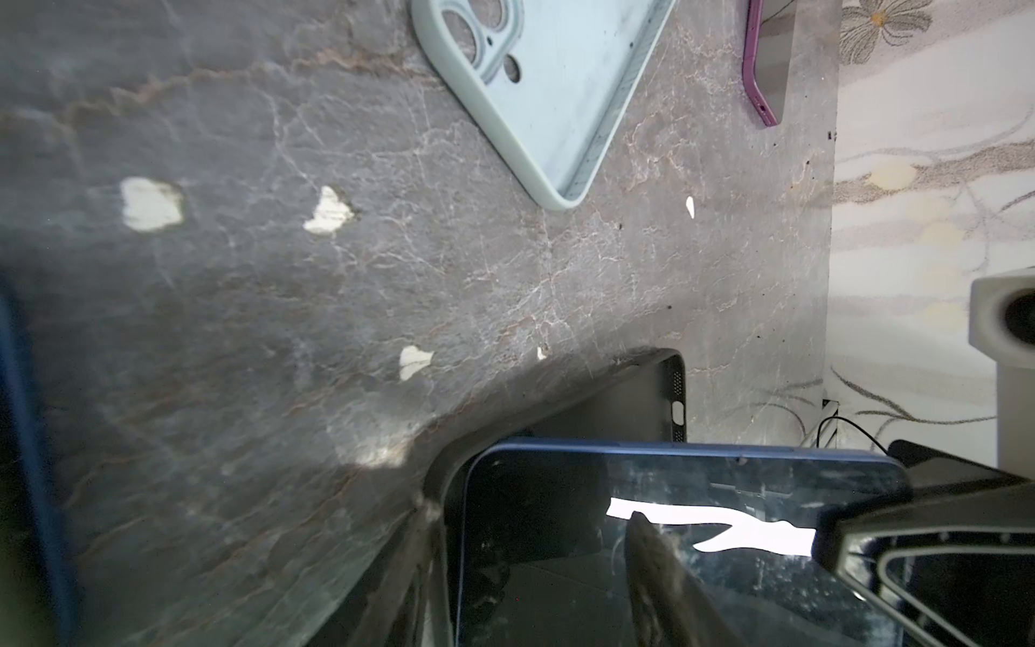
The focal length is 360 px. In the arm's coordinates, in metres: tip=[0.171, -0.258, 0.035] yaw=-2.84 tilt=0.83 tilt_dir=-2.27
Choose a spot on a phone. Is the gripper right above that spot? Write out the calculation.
Phone: pixel (738, 504)
Spot straight below the gripper: (499, 509)
Offset right in the image ≈ 0.062 m
Offset up in the image ≈ -0.005 m
Image right, in the arm's axes = (cos(yaw), sin(yaw)) = (cos(-2.84), sin(-2.84)) = (-0.955, -0.297)
Image up, in the arm's axes = (-sin(yaw), cos(yaw)) = (0.297, -0.955)
Move = offset right × image right + offset up × image up = 0.062 × (-0.955, -0.297) + (-0.005) × (0.297, -0.955) = (-0.061, -0.014) m
Goal = tip + move = (0.171, -0.258) + (-0.061, -0.014) = (0.110, -0.272) m
Length of the move = √((-0.061)² + (-0.014)²) = 0.063 m
Lined up (within 0.02 m)? 0.063 ≥ 0.02, so no
